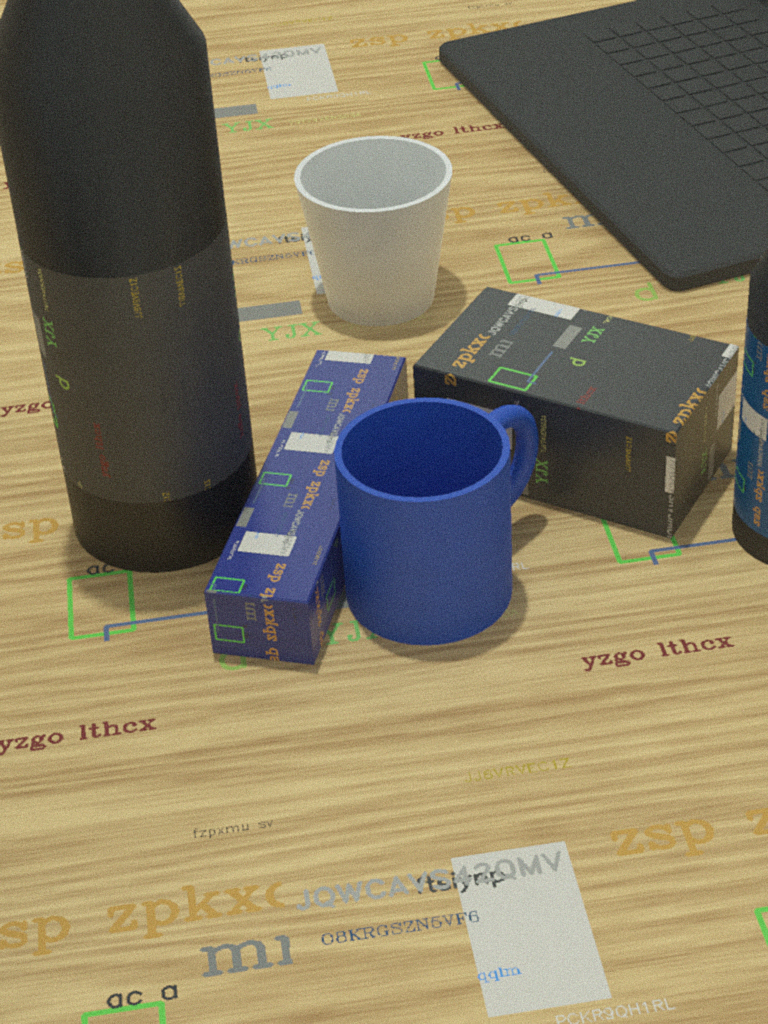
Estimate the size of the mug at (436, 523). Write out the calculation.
Physical size ~ 10.6 cm
Endpoints: (436, 398), (436, 644)
Apparent size = 644 - 398 = 246 px
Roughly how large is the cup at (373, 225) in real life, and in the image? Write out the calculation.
Physical size ~ 10.2 cm
Endpoints: (373, 136), (373, 325)
Apparent size = 325 - 136 = 189 px
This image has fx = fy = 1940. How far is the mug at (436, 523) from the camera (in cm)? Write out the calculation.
Depth = focal length * physical size / apparent size = 1940 * 10.6 / 246 = 83.6 cm
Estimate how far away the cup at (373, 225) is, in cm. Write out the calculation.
Depth = focal length * physical size / apparent size = 1940 * 10.2 / 189 = 104.7 cm
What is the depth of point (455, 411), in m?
0.836
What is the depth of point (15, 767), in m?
0.785
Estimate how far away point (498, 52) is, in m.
1.261
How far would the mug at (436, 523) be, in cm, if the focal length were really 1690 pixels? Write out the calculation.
Depth = focal length * physical size / apparent size = 1690 * 10.6 / 246 = 72.8 cm
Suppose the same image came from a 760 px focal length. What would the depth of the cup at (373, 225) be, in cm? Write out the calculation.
Depth = focal length * physical size / apparent size = 760 * 10.2 / 189 = 41.0 cm
